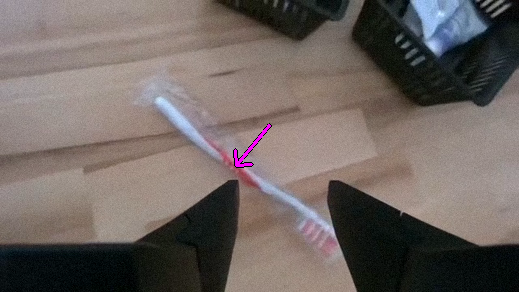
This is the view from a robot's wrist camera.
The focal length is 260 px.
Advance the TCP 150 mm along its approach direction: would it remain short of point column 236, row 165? No
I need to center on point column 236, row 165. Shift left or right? Left!
